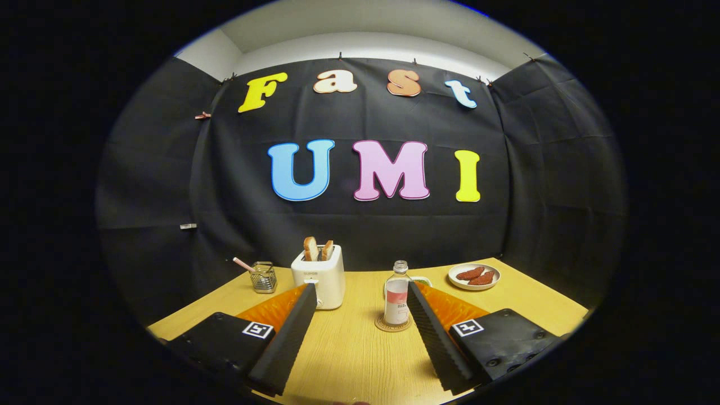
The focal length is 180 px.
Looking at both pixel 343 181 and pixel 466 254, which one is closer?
pixel 343 181

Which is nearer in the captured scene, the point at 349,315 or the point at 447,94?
the point at 349,315

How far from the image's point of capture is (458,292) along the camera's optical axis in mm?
471

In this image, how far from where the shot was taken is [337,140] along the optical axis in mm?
748

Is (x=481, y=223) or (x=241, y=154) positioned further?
(x=481, y=223)

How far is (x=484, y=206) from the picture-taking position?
852 mm

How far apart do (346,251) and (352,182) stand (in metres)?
0.336

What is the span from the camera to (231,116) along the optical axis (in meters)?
0.678

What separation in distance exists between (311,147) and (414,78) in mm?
775

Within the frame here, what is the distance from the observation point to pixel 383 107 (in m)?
0.766

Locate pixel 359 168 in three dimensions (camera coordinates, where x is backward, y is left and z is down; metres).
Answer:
(-0.764, 0.025, -0.201)

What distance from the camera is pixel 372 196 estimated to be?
30.37 inches

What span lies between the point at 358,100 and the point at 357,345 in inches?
40.99

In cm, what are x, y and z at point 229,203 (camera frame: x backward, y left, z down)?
(-70.2, 64.3, -3.5)

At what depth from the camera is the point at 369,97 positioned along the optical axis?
75.5 cm

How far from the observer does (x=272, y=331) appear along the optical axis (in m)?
0.064

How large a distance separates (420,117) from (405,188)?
436 mm

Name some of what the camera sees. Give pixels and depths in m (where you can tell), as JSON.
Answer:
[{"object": "small wire holder", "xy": [264, 276]}, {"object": "bottle", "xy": [397, 294], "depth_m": 0.328}, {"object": "table", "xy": [349, 349]}, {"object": "toaster", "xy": [319, 276], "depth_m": 0.400}, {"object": "cup", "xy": [418, 280]}, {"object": "coaster", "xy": [383, 325], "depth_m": 0.348}]
